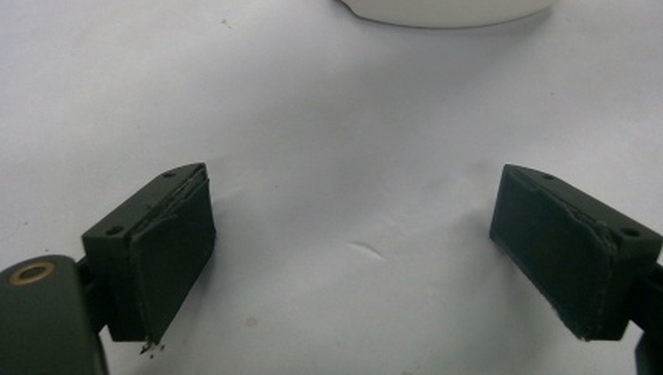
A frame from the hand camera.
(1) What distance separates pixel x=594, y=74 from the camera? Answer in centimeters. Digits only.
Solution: 13.0
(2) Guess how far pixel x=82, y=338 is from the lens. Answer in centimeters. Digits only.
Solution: 4.7
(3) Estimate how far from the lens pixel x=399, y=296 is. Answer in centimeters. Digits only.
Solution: 9.5
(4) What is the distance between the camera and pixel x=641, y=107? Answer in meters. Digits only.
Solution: 0.123
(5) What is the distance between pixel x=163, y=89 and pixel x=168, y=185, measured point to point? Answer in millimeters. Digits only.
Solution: 61
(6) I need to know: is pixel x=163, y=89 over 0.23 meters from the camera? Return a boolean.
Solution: False
